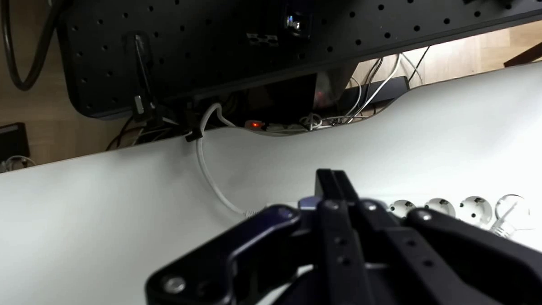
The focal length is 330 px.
1. Is the black board near (184, 58) in front of point (32, 130), as seen from the camera? (Y/N)
Y
2. Point (540, 6) and point (326, 240): which of them is farther from the lens?
point (540, 6)
3. Camera distance of point (381, 113) in centimeters? Just the number.
45.0
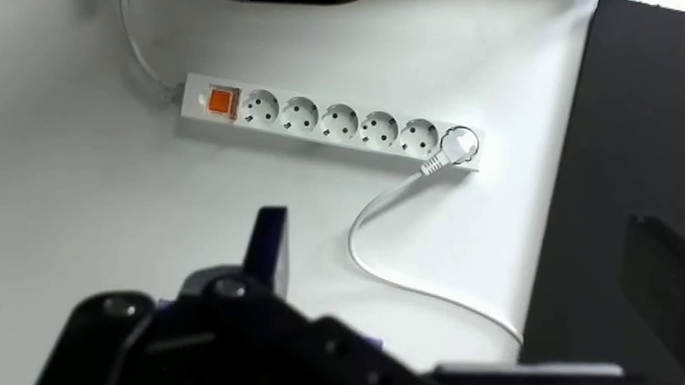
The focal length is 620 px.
4. Is point (455, 314) in front of point (253, 277), as seen from the camera? (Y/N)
N
5. Camera distance of point (497, 99) in centimeters? Just the number.
67.2
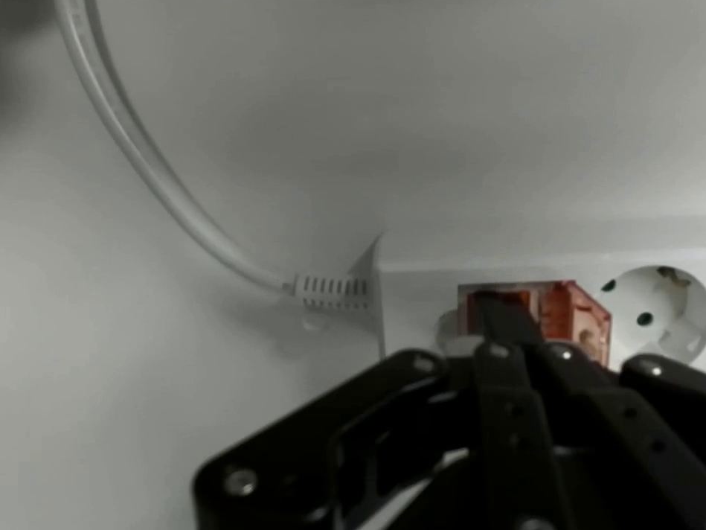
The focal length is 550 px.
6. Is the main switch near (522, 298) in front of the ribbed sleeve near (335, 290), as seen from the camera? (Y/N)
Y
7. Camera distance of point (263, 438) in centimeters? Just the number.
9.7
